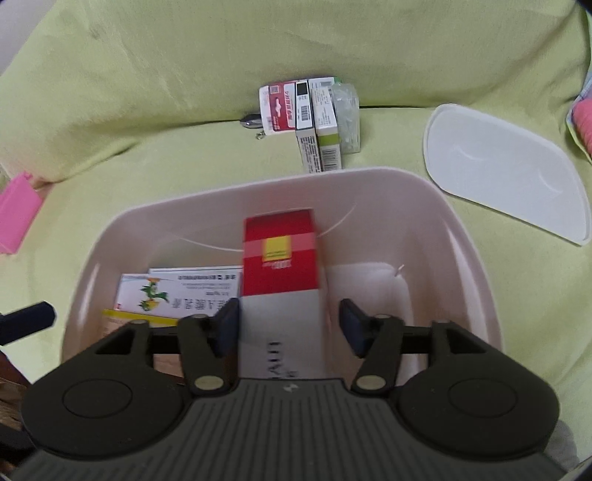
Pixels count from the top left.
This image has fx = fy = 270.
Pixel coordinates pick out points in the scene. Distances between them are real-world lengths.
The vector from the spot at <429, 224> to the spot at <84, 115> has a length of 682mm.
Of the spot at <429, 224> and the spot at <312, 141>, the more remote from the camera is the spot at <312, 141>.
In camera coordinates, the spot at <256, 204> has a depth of 193mm.
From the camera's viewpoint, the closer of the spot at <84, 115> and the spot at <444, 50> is the spot at <444, 50>.
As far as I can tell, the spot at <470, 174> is 288mm from the camera.
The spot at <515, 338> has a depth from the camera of 180mm.
